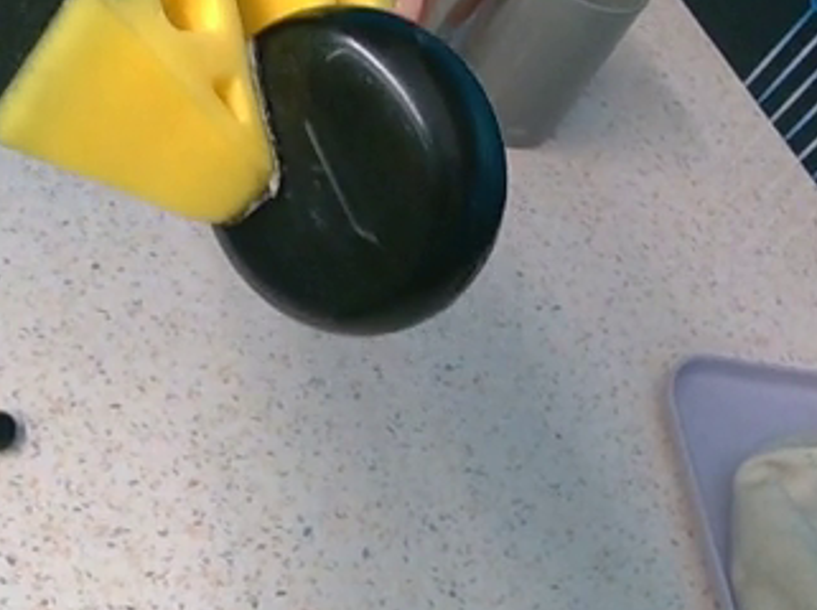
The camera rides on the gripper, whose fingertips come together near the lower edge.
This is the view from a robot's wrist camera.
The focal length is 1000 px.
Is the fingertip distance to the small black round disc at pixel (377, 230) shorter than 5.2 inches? Yes
